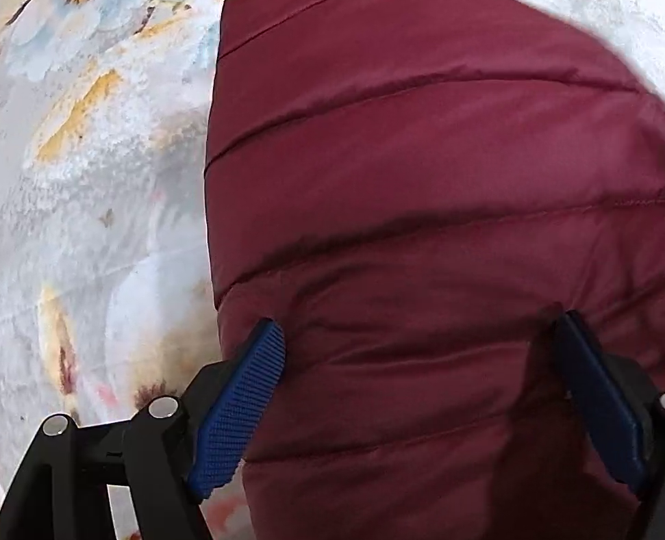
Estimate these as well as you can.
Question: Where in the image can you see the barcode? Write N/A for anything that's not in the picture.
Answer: N/A

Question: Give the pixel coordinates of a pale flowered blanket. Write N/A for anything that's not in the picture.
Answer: 74,104

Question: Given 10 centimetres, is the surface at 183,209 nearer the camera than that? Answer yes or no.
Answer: No

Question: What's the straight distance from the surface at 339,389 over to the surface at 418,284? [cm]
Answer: 3.6

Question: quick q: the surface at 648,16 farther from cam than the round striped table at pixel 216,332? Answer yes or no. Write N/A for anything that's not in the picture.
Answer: N/A

